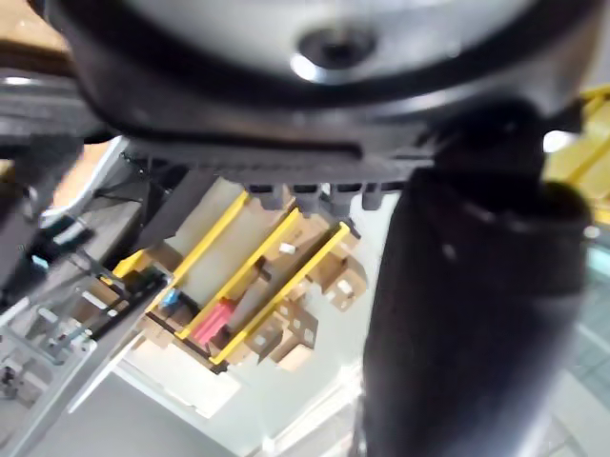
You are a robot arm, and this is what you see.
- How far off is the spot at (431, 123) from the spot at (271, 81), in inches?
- 1.0 in
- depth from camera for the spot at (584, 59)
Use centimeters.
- 4.0 cm
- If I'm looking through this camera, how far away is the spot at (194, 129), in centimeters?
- 4.9 cm
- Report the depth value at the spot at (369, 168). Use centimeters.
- 5.8 cm
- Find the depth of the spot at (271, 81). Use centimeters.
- 4.3 cm
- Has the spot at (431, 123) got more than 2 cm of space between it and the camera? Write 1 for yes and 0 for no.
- 1
